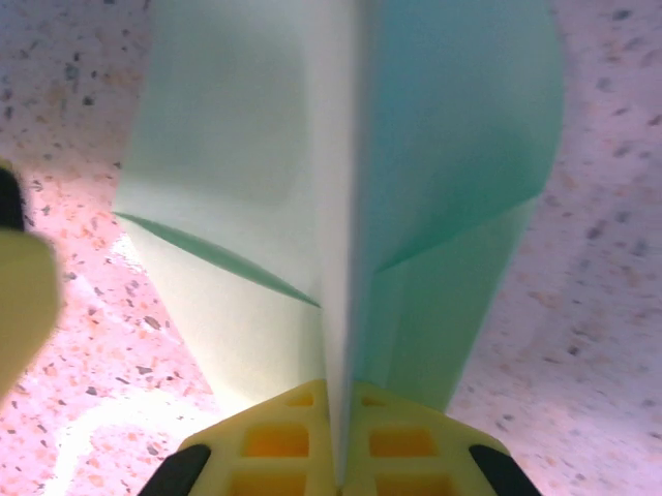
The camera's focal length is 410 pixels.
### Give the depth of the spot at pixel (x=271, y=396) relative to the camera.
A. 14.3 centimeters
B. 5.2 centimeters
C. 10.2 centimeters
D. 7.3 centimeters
C. 10.2 centimeters

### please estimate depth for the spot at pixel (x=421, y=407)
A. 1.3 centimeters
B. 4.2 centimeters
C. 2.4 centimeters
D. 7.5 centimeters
D. 7.5 centimeters

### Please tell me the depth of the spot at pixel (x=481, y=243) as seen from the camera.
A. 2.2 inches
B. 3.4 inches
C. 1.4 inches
B. 3.4 inches

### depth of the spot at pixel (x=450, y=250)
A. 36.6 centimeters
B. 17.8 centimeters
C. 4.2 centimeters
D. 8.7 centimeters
D. 8.7 centimeters

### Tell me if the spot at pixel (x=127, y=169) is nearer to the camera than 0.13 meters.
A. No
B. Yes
B. Yes

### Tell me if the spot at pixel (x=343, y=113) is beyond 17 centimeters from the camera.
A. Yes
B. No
B. No

